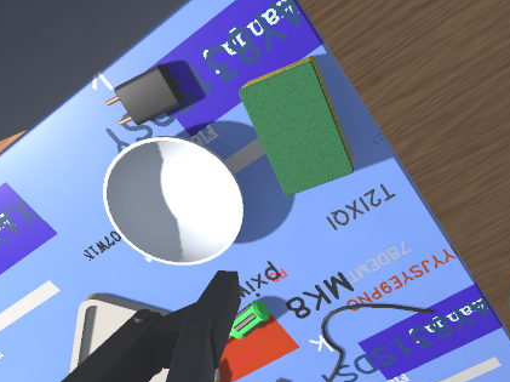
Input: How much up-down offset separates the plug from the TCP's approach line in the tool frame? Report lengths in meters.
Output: 0.016 metres up.
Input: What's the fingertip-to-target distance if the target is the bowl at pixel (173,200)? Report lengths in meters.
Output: 0.333 metres.
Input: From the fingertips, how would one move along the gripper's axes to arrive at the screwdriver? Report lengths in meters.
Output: 0.103 metres left, 0.209 metres down and 0.252 metres forward.
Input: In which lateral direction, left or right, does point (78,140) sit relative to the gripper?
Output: Left.
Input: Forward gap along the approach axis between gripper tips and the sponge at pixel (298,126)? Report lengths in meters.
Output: 0.238 metres.
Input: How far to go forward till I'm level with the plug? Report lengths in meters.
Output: 0.256 metres.
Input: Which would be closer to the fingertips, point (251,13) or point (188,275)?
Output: Point (251,13).
